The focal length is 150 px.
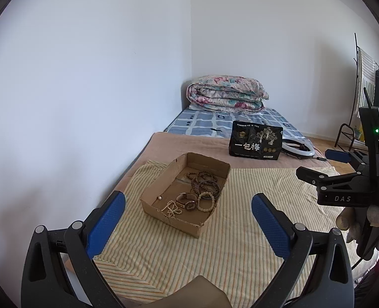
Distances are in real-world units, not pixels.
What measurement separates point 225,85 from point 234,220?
3.696 ft

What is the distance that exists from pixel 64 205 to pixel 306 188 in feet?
2.492

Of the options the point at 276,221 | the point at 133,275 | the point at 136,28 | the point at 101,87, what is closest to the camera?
the point at 276,221

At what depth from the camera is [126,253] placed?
27.4cm

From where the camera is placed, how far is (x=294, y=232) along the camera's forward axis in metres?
0.065

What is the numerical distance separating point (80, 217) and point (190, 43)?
5.798 ft

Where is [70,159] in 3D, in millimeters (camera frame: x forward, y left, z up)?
(294, 292, -16)

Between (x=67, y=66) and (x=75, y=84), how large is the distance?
55 mm

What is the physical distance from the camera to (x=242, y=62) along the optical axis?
4.763ft

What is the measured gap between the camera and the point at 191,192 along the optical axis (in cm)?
45.3

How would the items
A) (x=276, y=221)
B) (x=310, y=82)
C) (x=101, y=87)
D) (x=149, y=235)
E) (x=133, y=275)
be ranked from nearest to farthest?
1. (x=276, y=221)
2. (x=133, y=275)
3. (x=149, y=235)
4. (x=101, y=87)
5. (x=310, y=82)

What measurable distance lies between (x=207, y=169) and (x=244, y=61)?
5.051 feet

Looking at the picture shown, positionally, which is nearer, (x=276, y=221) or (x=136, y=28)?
(x=276, y=221)

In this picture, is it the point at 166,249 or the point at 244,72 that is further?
the point at 244,72

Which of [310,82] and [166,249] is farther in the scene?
[310,82]

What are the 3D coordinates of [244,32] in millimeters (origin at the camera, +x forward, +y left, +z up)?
(1254, -640, 1375)

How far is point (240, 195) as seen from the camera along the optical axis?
44.5 centimetres

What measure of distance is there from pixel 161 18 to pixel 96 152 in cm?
81.3

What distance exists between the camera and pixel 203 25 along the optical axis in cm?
129.8

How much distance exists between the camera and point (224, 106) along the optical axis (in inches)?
51.26

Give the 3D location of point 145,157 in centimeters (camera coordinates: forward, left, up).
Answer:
(62.5, 18.4, -1.5)

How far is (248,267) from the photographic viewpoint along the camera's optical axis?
248 mm

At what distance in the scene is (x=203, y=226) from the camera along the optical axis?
30.3cm
